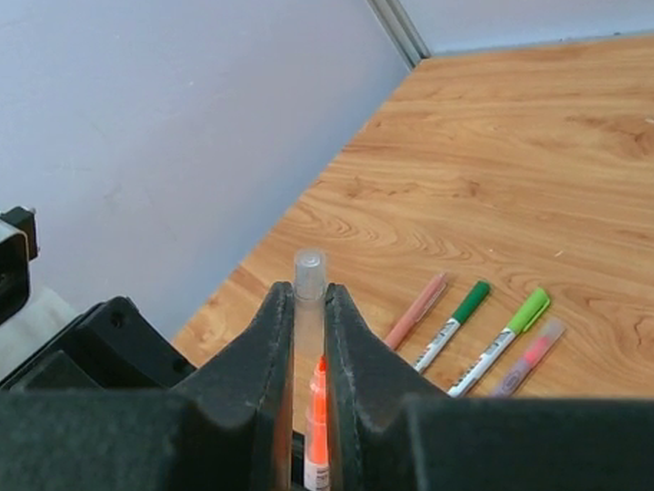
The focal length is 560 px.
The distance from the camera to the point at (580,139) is 54.2 cm.
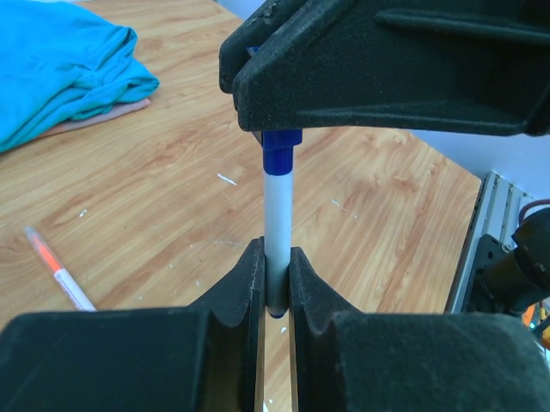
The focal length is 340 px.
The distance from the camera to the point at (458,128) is 8.8 cm.
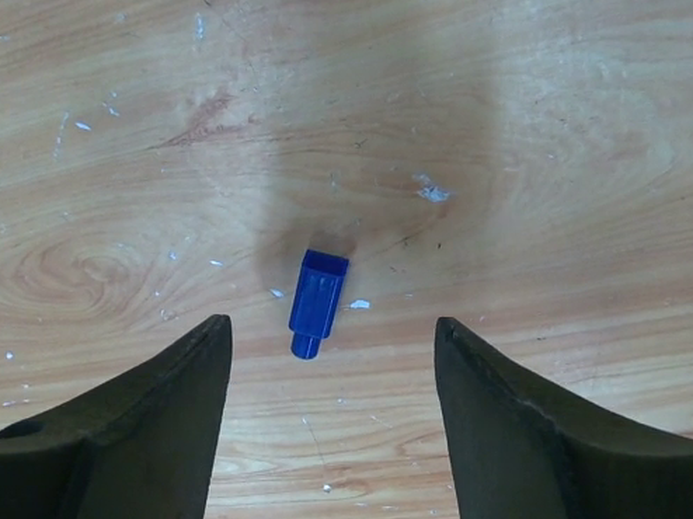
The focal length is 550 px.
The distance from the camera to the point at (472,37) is 13.2 cm.
